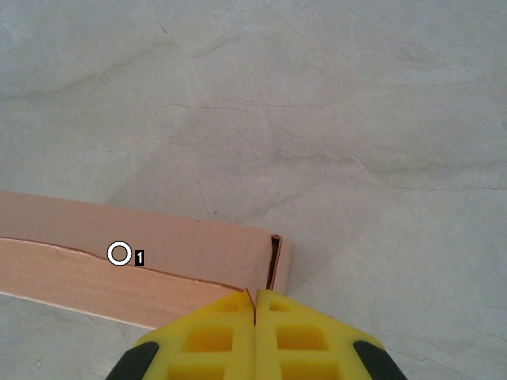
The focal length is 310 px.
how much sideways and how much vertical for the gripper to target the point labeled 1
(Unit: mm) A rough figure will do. 46 mm to the left and 6 mm up in the end effector's frame.
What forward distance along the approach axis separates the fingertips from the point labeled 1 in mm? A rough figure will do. Something like 18 mm.
